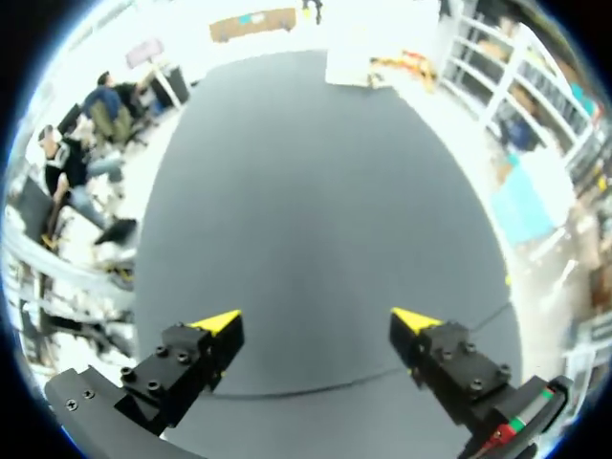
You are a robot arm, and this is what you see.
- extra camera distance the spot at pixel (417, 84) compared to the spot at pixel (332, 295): 1.778 m.
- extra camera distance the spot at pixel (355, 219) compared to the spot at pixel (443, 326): 0.224 m.
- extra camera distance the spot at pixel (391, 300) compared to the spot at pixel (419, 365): 0.185 m.
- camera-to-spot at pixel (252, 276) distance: 0.263 m.
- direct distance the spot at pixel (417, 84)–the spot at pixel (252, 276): 3.254 m.
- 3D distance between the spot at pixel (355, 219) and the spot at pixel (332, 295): 0.118 m.
